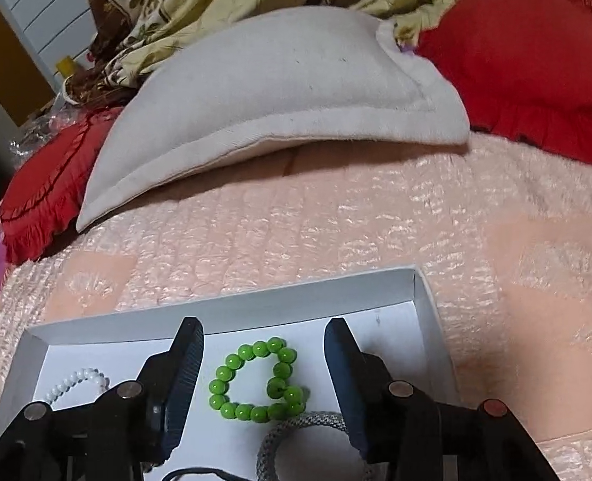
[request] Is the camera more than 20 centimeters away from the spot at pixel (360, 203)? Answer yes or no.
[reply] Yes.
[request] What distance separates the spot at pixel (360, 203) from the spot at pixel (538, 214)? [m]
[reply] 0.133 meters.
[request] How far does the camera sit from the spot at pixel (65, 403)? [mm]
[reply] 195 millimeters.
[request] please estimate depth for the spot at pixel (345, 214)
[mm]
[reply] 237 millimeters.
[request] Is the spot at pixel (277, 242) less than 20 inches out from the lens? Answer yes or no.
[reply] Yes.
